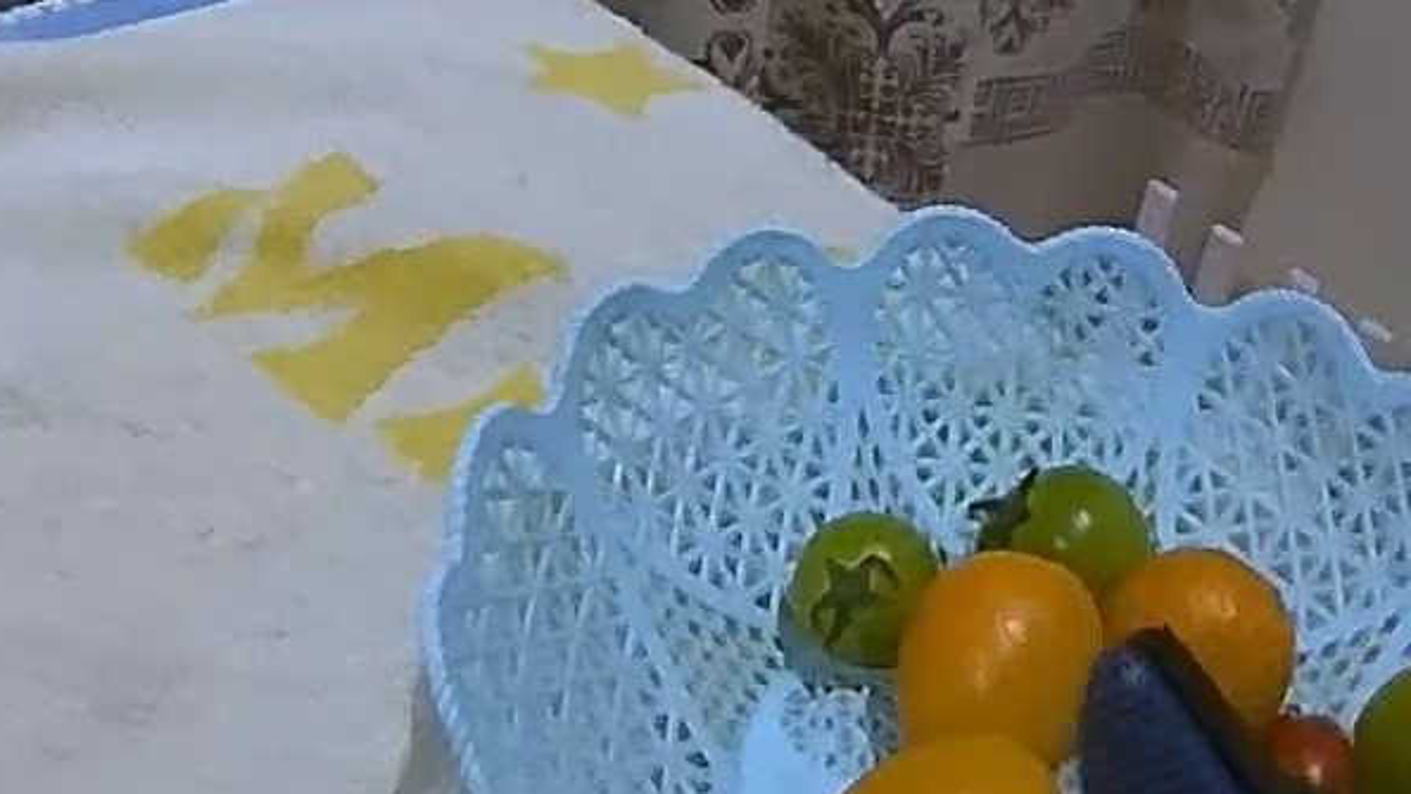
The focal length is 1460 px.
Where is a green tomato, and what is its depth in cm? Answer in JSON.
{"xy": [853, 583], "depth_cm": 24.7}
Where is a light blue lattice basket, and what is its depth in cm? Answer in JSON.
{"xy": [642, 745], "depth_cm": 22.9}
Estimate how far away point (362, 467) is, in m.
0.300
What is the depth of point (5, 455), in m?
0.299
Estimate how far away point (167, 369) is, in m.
0.318
